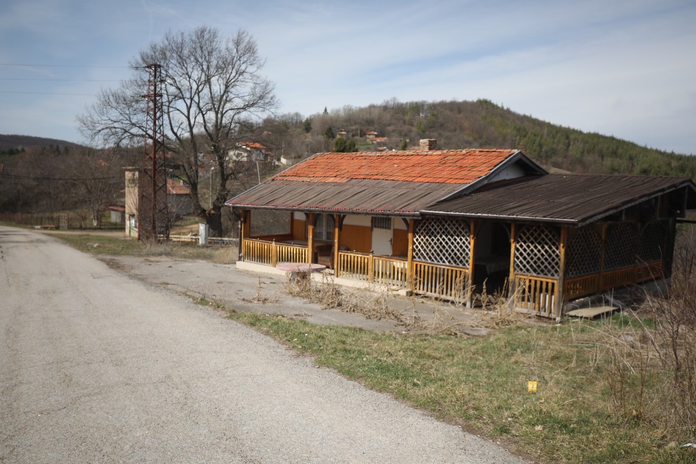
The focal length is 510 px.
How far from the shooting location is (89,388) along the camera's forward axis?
6562 mm

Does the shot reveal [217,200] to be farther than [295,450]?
Yes

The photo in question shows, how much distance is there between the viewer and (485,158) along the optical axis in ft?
53.7

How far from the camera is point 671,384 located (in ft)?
18.2

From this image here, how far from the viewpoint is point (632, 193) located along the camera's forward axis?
1262cm

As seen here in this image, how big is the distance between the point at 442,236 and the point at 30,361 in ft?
31.1

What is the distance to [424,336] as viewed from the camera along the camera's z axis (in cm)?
972

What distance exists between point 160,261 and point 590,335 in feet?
56.8

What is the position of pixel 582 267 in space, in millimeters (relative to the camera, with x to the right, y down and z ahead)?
(5871, 894, 12664)

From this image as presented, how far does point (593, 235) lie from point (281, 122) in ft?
104

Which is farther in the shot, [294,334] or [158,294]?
[158,294]

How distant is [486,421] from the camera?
573 cm

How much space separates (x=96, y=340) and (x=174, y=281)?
7.48 meters

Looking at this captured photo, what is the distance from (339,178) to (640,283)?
10.4 meters

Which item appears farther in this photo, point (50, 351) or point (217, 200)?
point (217, 200)

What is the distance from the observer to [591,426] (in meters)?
5.53

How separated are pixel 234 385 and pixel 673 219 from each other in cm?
1488

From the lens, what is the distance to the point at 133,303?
1238 cm

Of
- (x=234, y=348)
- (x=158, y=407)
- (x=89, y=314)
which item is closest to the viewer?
(x=158, y=407)

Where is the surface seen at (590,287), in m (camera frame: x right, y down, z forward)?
(6.18, 1.42, 12.91)

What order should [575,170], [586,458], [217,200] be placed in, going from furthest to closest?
[575,170] > [217,200] > [586,458]

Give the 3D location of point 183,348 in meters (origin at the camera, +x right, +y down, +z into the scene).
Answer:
(-2.76, 1.96, 8.51)

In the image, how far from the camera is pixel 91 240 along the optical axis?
33875 mm
